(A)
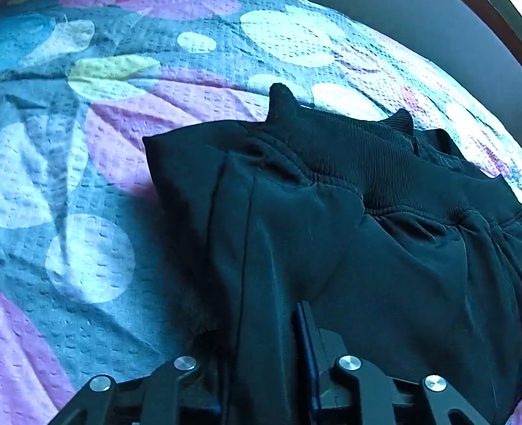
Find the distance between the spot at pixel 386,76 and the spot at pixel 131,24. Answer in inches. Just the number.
11.9
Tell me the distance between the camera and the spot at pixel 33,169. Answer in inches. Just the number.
4.8
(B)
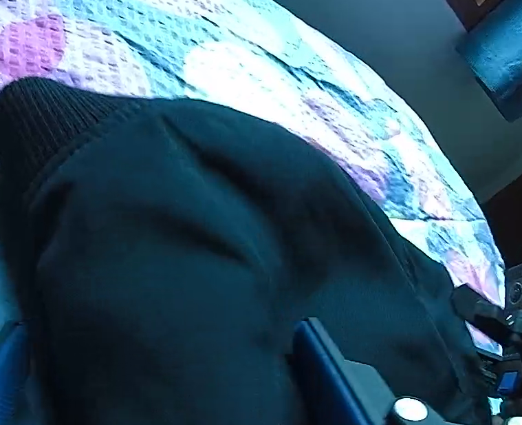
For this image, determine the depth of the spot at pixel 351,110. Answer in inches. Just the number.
14.8
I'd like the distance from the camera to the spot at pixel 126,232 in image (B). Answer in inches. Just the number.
3.8
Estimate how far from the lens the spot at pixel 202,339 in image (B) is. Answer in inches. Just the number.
3.5
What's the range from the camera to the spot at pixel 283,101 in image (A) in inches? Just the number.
6.8
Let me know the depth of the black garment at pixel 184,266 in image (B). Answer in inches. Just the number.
3.8
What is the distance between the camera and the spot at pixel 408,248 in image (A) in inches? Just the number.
6.1
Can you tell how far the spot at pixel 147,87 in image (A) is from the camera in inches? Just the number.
6.9
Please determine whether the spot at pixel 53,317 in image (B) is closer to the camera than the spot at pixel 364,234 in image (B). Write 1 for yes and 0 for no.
1
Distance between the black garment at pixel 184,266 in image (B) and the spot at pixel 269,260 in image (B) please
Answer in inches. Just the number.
1.0
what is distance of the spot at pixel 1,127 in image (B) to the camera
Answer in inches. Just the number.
4.5
